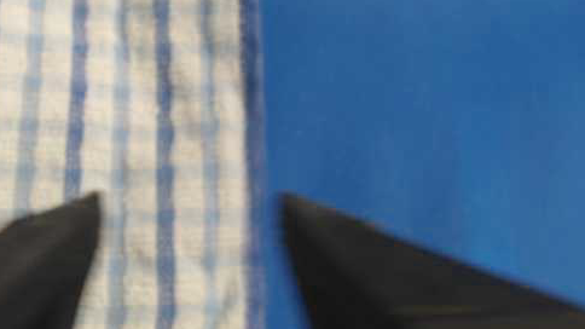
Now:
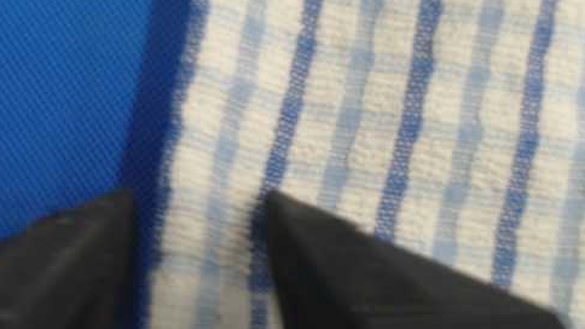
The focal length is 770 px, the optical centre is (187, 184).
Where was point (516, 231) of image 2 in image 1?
hidden
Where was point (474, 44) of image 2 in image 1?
[19, 145]
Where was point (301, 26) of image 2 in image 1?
out of view
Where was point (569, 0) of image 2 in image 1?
[95, 106]
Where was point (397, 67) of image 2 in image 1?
out of view
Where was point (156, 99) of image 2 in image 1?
out of view
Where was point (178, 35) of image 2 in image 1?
out of view
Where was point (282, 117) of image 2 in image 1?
out of view
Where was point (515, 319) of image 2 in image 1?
on the gripper
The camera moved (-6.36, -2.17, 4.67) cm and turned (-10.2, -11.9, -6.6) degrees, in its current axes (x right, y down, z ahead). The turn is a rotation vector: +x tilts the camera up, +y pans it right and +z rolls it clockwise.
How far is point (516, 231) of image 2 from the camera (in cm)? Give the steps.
Same point in image 1: hidden, so can't triangulate
Depth ~ 17.4 cm
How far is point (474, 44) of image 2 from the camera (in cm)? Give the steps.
Same point in image 1: (19, 145)
Lens distortion: small
With the camera's turn undone = (19, 145) rotated by (10.2, 11.9, 6.6) degrees = (193, -3)
Parallax in x = 193 - 474 = -281 px
Pixels from centre = 193 - 187 = 6 px
Depth = (focal length * move right - pixels from centre * move ahead) / parallax = (770 * (-6.36) - 6 * 4.67) / (-281) = (-4897.2 - 28.02) / (-281) = -4925.22 / (-281) = 17.5 cm
